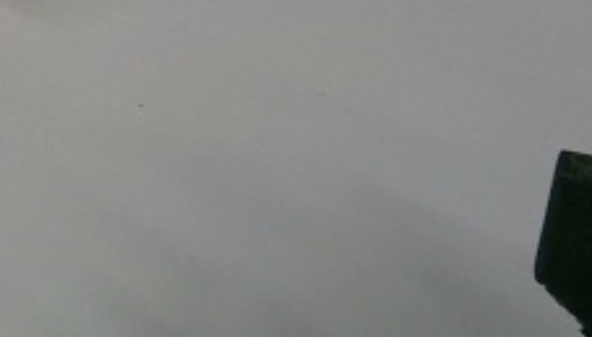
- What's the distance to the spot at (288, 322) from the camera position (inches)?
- 6.4 inches
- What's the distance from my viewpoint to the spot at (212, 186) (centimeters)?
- 19.1 centimeters
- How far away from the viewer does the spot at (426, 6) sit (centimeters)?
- 24.4 centimeters
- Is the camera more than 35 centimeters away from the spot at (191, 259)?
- No
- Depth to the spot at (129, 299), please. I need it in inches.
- 6.6 inches
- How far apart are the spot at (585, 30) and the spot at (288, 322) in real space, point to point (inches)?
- 6.4 inches
